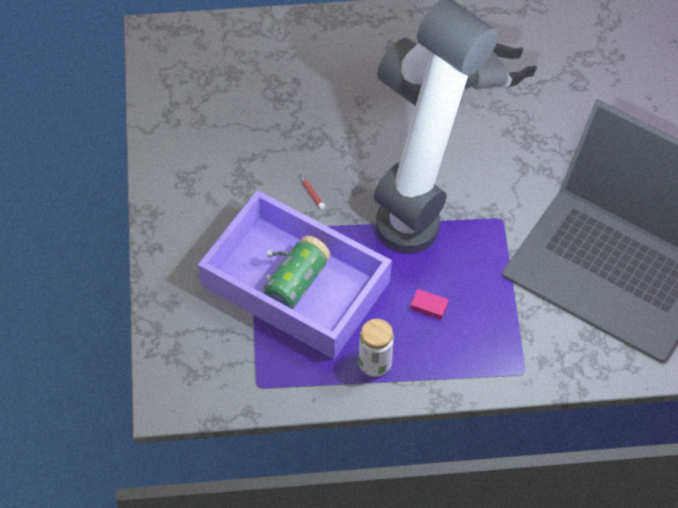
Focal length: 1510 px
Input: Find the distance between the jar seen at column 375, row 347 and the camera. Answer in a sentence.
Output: Looking through the camera, the jar seen at column 375, row 347 is about 2.69 m away.
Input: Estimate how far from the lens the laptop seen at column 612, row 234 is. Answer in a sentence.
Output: From the viewpoint of this photo, the laptop seen at column 612, row 234 is 2.94 m away.
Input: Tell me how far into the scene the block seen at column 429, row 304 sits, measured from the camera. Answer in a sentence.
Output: The estimated depth of the block seen at column 429, row 304 from the camera is 2.84 m.
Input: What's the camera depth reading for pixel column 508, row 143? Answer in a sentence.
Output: The estimated depth of pixel column 508, row 143 from the camera is 3.08 m.
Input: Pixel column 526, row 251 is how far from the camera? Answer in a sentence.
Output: Pixel column 526, row 251 has a depth from the camera of 2.92 m.
